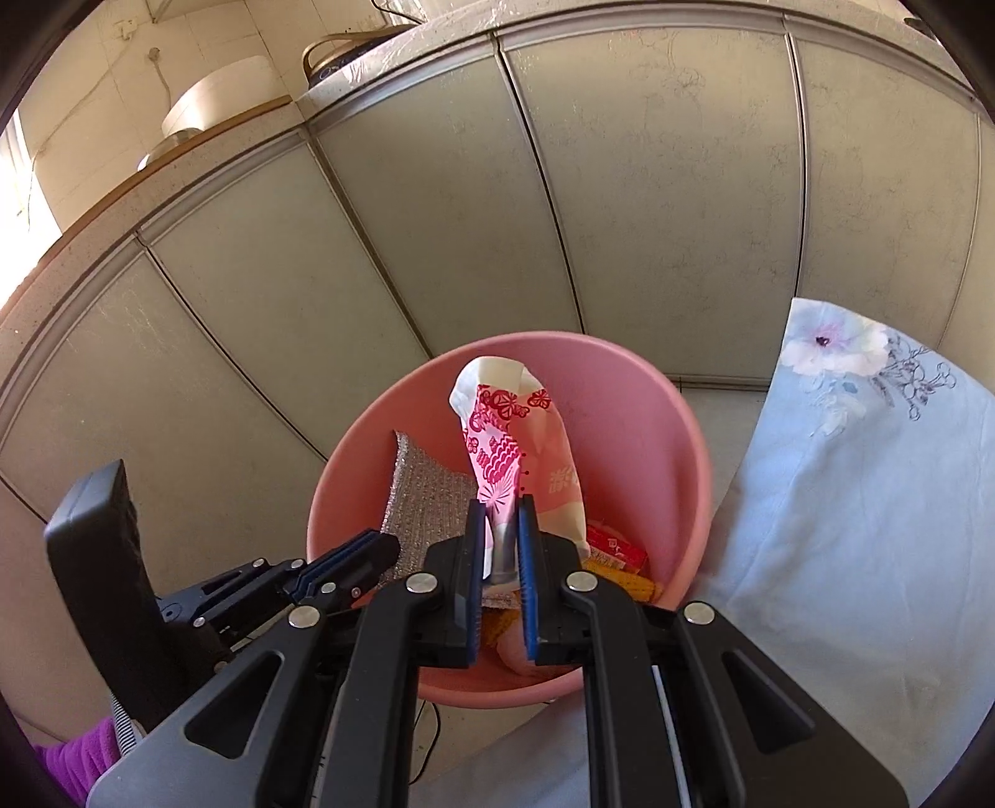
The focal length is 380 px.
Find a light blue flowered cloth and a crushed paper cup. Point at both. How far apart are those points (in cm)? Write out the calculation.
Light blue flowered cloth: pixel (809, 559), depth ≈ 11.4 cm
Crushed paper cup: pixel (513, 424), depth ≈ 13.1 cm
Gap in the image plane ≈ 14.2 cm
Depth gap = 13.1 - 11.4 = 1.7 cm
Total distance = sqrt(gap in the image plane^2 + depth gap^2) = sqrt(14.2^2 + 1.7^2) = 14.3 cm
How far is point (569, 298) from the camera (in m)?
0.659
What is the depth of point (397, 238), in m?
0.661
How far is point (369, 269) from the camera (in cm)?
70.5
